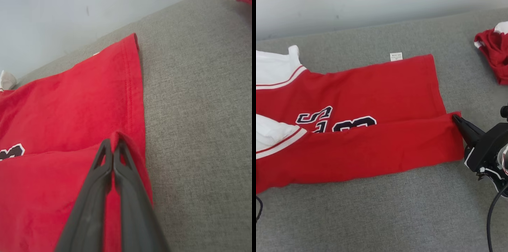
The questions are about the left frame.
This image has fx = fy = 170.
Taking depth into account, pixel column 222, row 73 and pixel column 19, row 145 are 22.9 centimetres apart.
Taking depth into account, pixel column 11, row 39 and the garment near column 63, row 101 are 36.9 centimetres apart.
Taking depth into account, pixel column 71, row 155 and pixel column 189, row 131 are 10.1 centimetres apart.
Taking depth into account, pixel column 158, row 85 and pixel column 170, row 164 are 8.1 centimetres apart.
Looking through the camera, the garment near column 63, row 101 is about 21.3 centimetres away.
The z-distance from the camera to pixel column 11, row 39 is 43.9 centimetres.
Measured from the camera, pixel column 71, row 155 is 14.8 centimetres away.
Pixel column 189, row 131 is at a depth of 13.9 centimetres.
